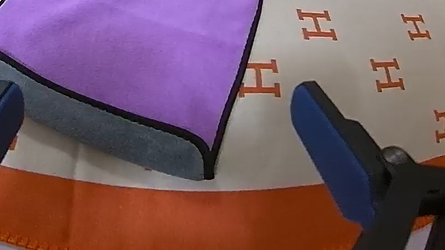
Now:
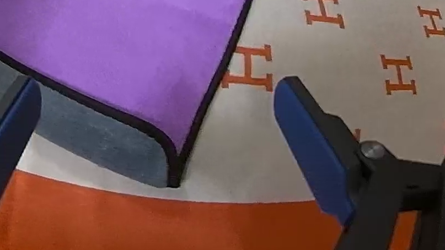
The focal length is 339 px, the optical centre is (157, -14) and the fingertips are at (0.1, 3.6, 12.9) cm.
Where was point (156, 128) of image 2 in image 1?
[190, 132]
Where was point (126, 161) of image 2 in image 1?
[168, 161]
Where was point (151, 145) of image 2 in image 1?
[188, 147]
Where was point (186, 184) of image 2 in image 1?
[217, 177]
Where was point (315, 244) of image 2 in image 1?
[330, 220]
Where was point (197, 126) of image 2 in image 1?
[222, 129]
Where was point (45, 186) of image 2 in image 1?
[100, 191]
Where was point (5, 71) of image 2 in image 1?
[57, 98]
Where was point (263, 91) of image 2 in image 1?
[273, 97]
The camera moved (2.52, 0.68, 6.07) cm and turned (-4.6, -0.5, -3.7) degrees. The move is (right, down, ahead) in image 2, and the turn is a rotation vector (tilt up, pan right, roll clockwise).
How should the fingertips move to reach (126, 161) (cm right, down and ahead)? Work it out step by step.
Match in image 1: (168, 161)
Lens distortion: too large to triangulate
Depth by eye ≈ 21.5 cm
Right of the camera ≈ -2.1 cm
Down from the camera ≈ 12.3 cm
From the fingertips = (right, down, depth) - fingertips = (-2.1, 12.3, 21.5) - (0.1, 3.6, 12.9) = (-2.2, 8.7, 8.6) cm
Between the fingers? no
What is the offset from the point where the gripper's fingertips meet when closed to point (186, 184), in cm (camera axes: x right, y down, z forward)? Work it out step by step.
Match in image 1: (217, 177)
Lens distortion: too large to triangulate
Depth by eye ≈ 22.5 cm
Right of the camera ≈ 2.2 cm
Down from the camera ≈ 15.1 cm
From the fingertips = (right, down, depth) - fingertips = (2.2, 15.1, 22.5) - (0.1, 3.6, 12.9) = (2.1, 11.5, 9.6) cm
Between the fingers? no
